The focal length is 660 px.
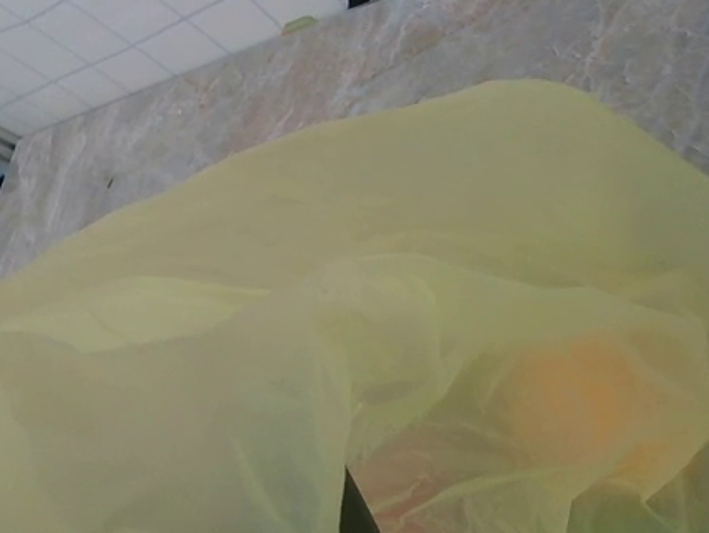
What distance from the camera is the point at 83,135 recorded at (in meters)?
0.671

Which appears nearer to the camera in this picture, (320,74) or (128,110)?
(320,74)

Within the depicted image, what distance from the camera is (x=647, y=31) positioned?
32.3 cm

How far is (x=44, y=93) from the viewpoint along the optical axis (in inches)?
27.49

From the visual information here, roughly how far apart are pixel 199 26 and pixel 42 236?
0.891ft

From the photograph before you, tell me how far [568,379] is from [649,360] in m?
0.030

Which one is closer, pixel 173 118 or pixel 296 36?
pixel 296 36

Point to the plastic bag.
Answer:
[259, 404]

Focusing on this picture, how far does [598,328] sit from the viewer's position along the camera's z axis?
0.224m

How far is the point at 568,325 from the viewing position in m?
0.221

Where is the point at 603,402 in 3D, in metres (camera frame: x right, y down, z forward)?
(0.081, 0.044, 0.221)

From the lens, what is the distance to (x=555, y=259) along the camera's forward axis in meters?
0.232

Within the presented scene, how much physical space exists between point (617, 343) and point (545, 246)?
0.040 m

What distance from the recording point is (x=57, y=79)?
66.7cm

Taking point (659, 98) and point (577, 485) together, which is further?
point (659, 98)

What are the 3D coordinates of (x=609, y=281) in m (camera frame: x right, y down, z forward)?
(0.087, 0.005, 0.235)

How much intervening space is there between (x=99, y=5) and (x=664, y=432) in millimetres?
528

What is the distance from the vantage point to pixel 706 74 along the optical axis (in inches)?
11.78
